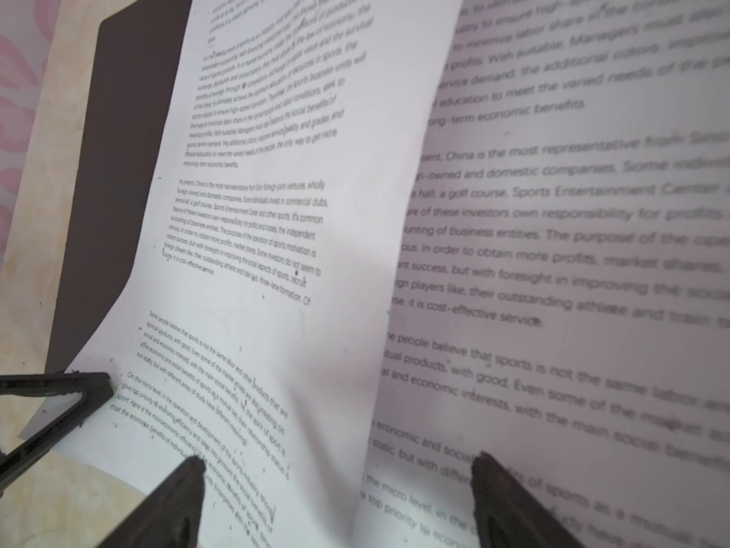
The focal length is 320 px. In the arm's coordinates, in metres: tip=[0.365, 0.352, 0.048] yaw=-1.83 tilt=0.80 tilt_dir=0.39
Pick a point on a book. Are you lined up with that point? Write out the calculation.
Book: pixel (468, 247)
Going straight down, the gripper lands at: (375, 445)
Error right in the image ≈ 0.037 m
Error up in the image ≈ 0.065 m
Image right, in the arm's axes = (cos(yaw), sin(yaw)) = (cos(-1.83), sin(-1.83)) = (-0.256, -0.967)
Image up, in the arm's axes = (-sin(yaw), cos(yaw)) = (0.967, -0.256)
Move = error right × image right + error up × image up = 0.037 × (-0.256, -0.967) + 0.065 × (0.967, -0.256) = (0.053, -0.052) m
Target = tip + move = (0.365, 0.352) + (0.053, -0.052) = (0.418, 0.300) m
Distance to move = √(0.053² + (-0.052)²) = 0.074 m
Lined up (within 0.02 m)? 0.074 ≥ 0.02, so no
